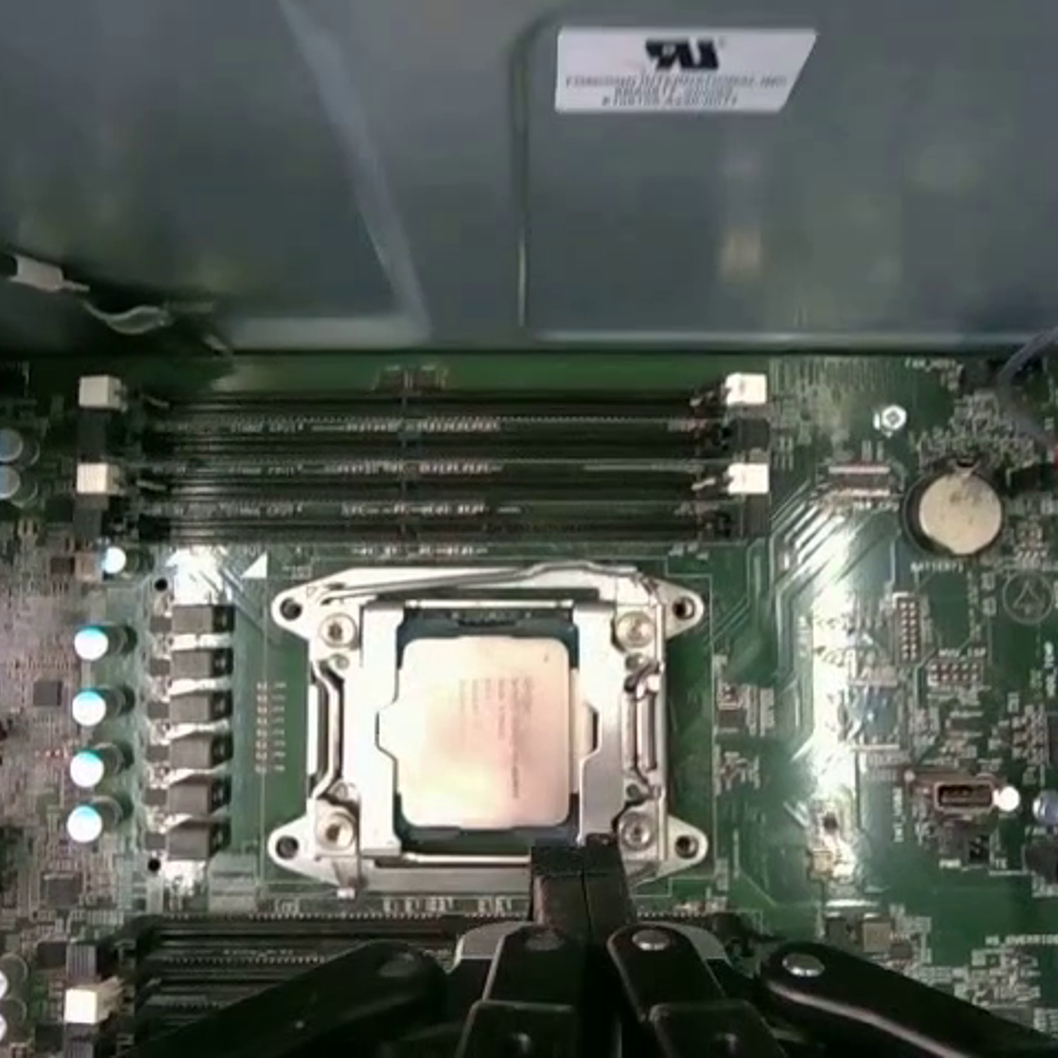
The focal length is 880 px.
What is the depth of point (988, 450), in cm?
21.5
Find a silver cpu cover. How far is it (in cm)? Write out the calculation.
Pixel: (483, 721)
Opposite edges: (309, 731), (664, 725)
Size in the image = sqrt((664 - 309)^2 + (731 - 725)^2) = 355 px
True size ≈ 8.2 cm
Depth = focal length * true size / size in the image = 880 * 8.2 / 355 = 20.3 cm
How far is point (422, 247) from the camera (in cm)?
16.1
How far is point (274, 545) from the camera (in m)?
0.211
